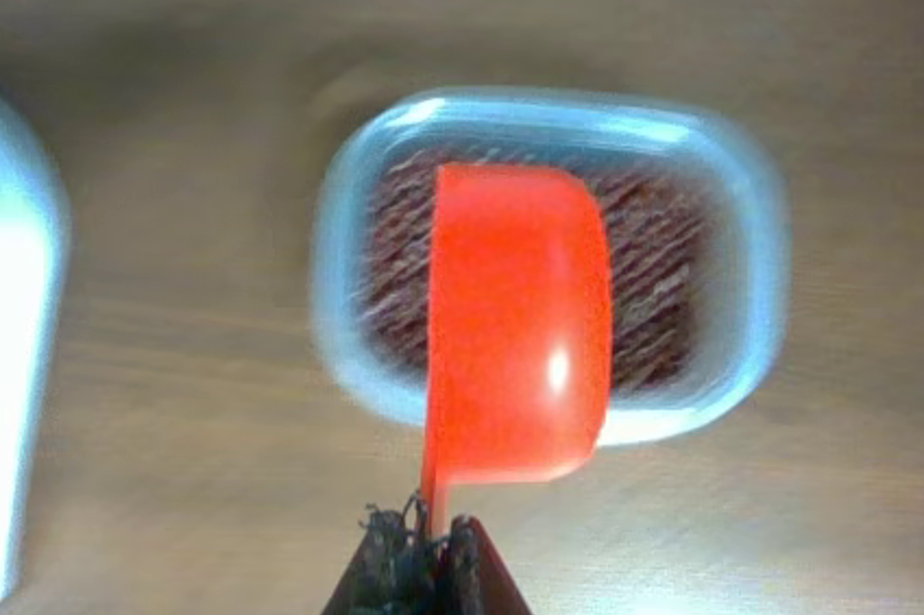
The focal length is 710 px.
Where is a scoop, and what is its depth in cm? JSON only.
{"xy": [519, 256], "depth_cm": 10.8}
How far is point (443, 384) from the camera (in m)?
0.106
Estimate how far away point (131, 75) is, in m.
0.333
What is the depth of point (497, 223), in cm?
11.1
